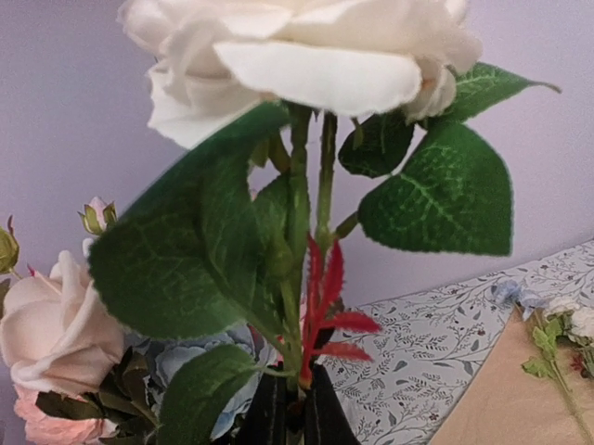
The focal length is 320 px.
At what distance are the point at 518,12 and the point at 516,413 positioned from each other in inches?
28.73

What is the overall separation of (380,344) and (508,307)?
11.08 inches

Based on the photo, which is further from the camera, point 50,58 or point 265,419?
point 50,58

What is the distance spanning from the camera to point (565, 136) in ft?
1.671

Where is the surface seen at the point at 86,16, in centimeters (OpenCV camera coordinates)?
(-35.1, -34.1, 37.9)

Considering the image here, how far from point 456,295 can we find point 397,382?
25.7 cm

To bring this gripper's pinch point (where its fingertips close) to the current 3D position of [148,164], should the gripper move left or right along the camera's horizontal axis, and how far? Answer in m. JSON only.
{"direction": "left", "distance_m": 0.244}

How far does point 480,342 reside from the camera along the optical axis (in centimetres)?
49.5

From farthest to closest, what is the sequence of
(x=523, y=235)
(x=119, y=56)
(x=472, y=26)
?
(x=523, y=235)
(x=472, y=26)
(x=119, y=56)

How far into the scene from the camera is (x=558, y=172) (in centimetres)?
54.2

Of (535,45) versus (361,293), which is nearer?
(535,45)

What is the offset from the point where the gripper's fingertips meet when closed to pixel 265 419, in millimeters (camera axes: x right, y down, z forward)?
(-7, -5, -30)

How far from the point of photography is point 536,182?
561 millimetres

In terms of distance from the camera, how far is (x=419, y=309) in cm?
64.9

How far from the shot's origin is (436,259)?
66.6cm

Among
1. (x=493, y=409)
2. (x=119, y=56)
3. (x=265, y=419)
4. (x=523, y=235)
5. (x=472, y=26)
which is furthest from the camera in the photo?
(x=523, y=235)

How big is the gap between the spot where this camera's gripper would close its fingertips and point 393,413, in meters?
0.473

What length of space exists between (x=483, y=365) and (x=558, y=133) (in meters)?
0.515

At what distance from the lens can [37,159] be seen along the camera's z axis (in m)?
0.460

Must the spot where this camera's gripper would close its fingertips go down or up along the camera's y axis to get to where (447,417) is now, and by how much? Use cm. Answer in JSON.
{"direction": "down", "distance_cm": 25.8}

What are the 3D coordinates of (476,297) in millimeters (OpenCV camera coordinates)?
(402, 174, 605)

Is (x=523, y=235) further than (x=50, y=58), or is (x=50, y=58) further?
(x=523, y=235)

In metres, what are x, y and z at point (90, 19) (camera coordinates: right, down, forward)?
(-0.344, -0.335, 0.384)

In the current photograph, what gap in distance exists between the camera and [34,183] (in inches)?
18.76

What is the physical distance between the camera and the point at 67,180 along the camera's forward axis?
0.478m

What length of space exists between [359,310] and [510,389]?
0.403m

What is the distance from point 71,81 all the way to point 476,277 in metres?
0.927
